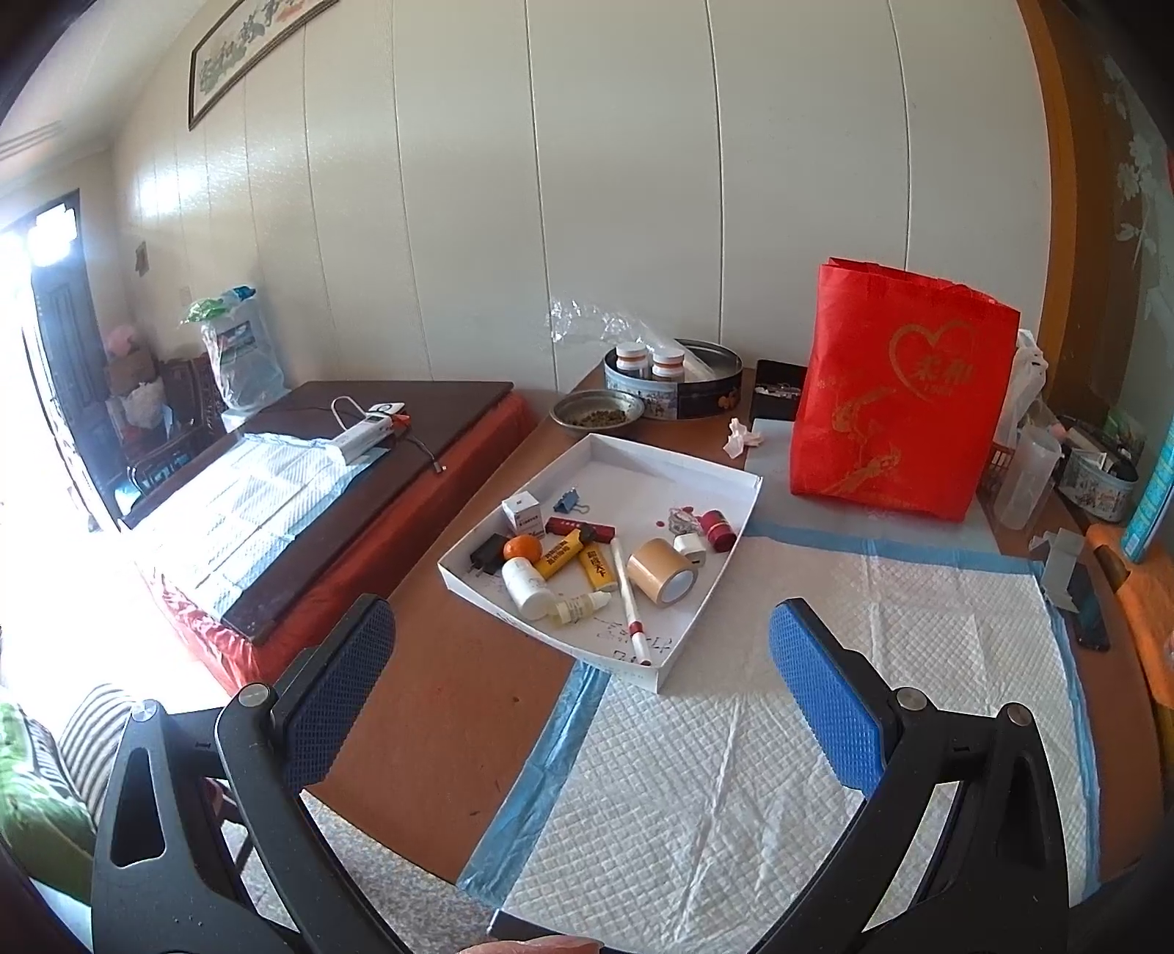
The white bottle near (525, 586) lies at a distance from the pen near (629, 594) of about 9.9 cm.
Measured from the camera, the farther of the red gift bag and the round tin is the round tin.
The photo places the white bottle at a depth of 41.0 cm.
